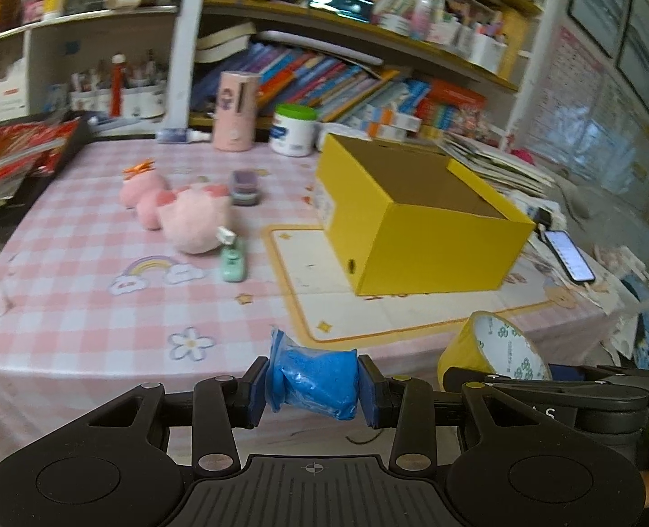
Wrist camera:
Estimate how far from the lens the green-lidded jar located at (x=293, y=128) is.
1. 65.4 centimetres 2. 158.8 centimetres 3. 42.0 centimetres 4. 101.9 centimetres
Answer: 1
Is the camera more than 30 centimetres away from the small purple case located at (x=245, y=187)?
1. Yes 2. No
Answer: 1
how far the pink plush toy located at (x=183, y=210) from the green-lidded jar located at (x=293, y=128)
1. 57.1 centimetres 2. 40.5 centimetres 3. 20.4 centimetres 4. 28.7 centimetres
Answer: 2
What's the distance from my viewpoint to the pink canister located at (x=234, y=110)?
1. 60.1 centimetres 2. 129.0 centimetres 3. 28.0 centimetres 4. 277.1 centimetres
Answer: 1
